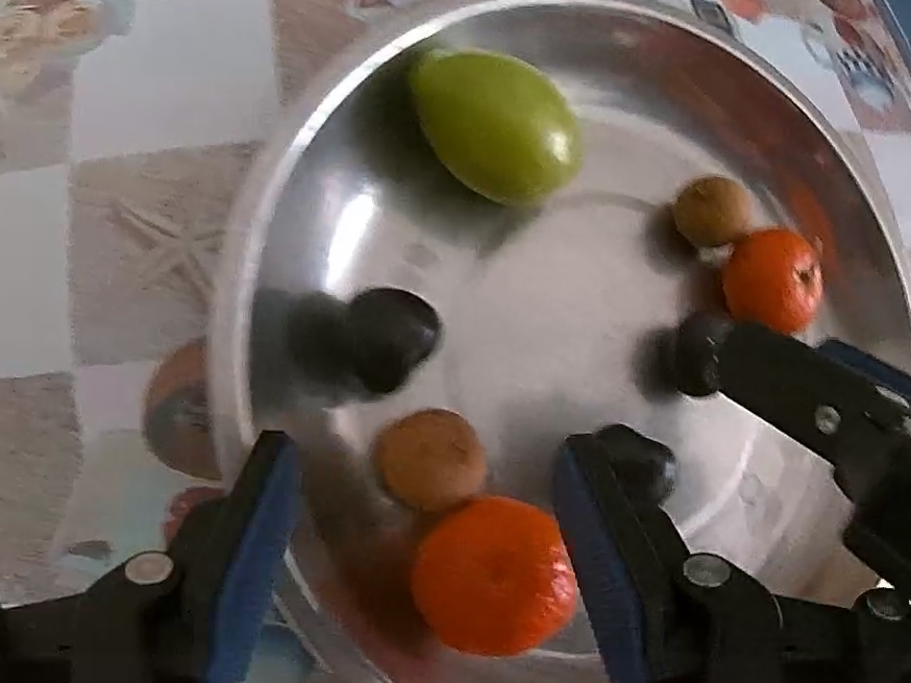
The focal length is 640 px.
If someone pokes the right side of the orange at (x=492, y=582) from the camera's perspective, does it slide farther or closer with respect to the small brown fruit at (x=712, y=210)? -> Farther.
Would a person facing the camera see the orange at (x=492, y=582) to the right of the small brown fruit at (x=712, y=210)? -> Yes.
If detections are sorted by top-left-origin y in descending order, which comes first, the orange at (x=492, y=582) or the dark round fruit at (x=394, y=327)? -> The orange.
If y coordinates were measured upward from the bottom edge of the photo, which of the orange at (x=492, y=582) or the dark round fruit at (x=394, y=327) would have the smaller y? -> The orange.
